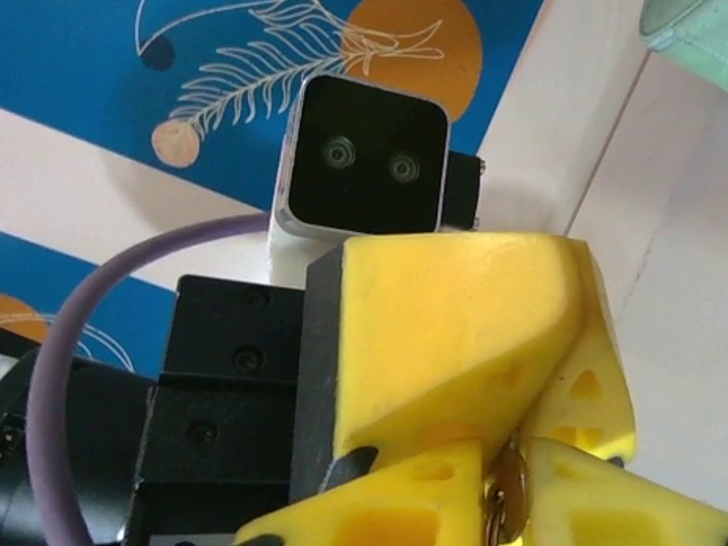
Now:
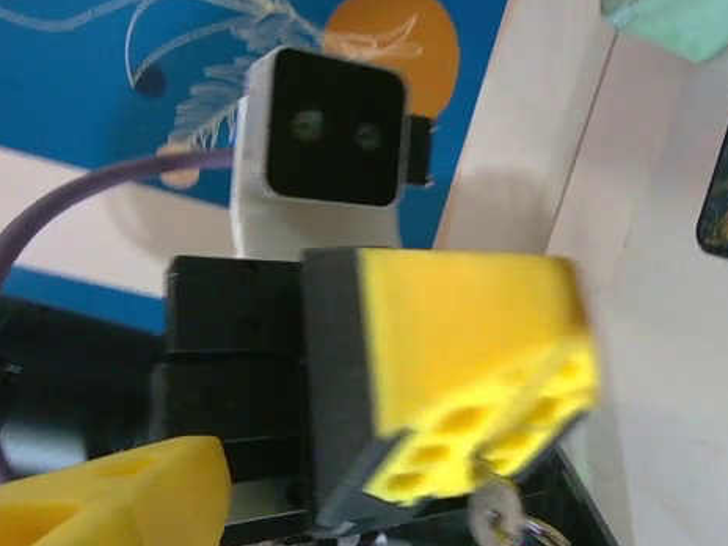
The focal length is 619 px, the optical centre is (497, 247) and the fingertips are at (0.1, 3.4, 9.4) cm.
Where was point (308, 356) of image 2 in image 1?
[298, 381]
